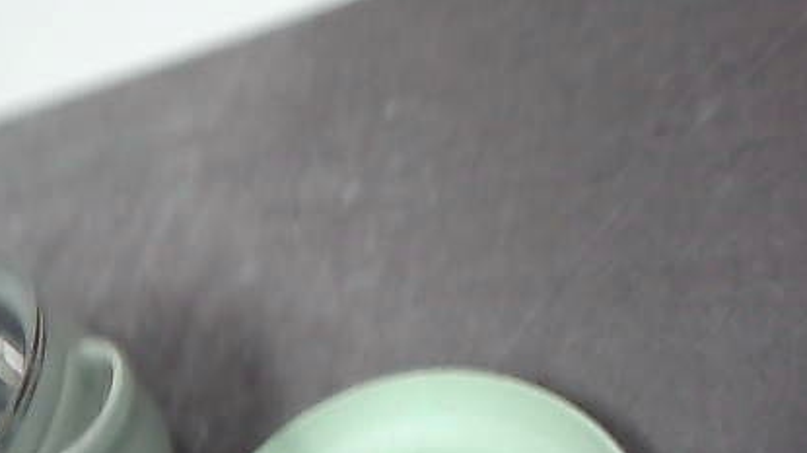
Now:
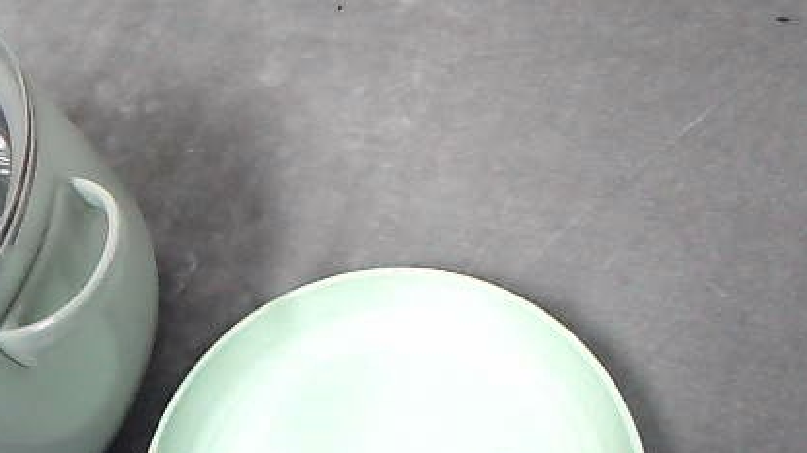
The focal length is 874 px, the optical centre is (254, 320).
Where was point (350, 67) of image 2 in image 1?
[314, 251]
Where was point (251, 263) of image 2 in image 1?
[256, 418]
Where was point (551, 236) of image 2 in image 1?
[514, 333]
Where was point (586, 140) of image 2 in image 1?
[524, 255]
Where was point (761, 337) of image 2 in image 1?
[719, 364]
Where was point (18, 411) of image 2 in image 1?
out of view
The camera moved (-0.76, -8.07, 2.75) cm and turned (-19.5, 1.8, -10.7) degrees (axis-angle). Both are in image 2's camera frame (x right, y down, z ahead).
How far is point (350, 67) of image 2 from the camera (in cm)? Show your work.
Same point in image 1: (314, 251)
Lens distortion: small
With the camera's turn undone = (314, 251) rotated by (19.5, -1.8, 10.7) degrees = (333, -56)
Parallax in y = -56 - 67 = -123 px
Pixels from centre = -56 - 320 = -376 px
Depth = (focal length * move down - pixels from centre * move ahead) / parallax = (874 * (-8.07) - (-376) * 2.75) / (-123) = (-7053.18 - (-1034)) / (-123) = -6019.18 / (-123) = 48.9 cm
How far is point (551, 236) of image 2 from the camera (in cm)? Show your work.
Same point in image 1: (514, 333)
Lens distortion: small
With the camera's turn undone = (514, 333) rotated by (19.5, -1.8, 10.7) degrees = (517, 77)
Parallax in y = 77 - 236 = -159 px
Pixels from centre = 77 - 320 = -243 px
Depth = (focal length * move down - pixels from centre * move ahead) / parallax = (874 * (-8.07) - (-243) * 2.75) / (-159) = (-7053.18 - (-668.25)) / (-159) = -6384.93 / (-159) = 40.2 cm
